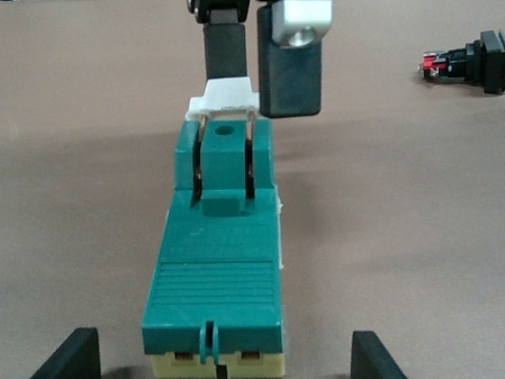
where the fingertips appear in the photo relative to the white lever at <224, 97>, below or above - Below.
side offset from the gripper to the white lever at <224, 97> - 0.4 cm to the left.
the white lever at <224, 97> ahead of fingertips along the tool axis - 5.4 cm.
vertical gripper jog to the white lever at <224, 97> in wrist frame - 10.3 cm up.
